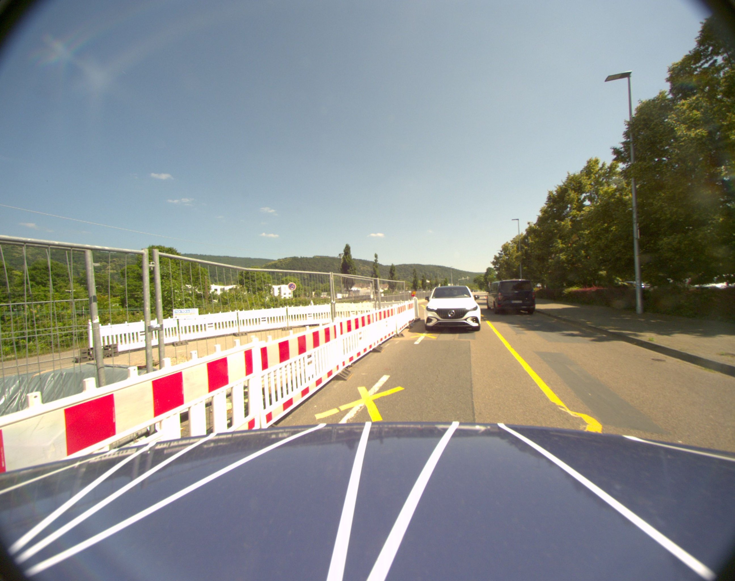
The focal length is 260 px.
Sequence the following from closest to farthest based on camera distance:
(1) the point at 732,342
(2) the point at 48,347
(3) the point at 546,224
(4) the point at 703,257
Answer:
(1) the point at 732,342, (4) the point at 703,257, (2) the point at 48,347, (3) the point at 546,224

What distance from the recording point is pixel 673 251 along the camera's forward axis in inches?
346

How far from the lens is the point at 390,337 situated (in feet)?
26.7

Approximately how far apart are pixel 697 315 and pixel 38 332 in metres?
25.0

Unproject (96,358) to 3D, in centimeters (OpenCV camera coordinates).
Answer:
(-867, 207, 821)

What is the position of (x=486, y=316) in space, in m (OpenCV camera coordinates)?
(6.62, 1.31, 14.50)

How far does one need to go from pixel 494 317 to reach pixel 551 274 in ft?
42.1

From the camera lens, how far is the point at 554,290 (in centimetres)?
2149

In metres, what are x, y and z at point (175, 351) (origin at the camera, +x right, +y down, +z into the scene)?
(-6.97, 2.10, 9.29)

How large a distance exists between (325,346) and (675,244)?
37.9 ft

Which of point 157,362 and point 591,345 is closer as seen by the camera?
point 591,345

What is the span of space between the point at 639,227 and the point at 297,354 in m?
14.8

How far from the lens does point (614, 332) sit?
8.27 meters

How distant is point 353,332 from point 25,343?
14445mm

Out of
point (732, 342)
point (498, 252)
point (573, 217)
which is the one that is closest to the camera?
point (732, 342)

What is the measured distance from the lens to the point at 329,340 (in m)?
4.48

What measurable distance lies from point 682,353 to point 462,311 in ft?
16.4

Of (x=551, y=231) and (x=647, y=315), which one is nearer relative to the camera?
(x=647, y=315)

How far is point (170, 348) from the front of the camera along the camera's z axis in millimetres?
10154

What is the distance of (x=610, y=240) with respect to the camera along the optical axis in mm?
12144

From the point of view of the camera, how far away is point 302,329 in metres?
12.9

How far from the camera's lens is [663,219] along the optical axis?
8.69 m
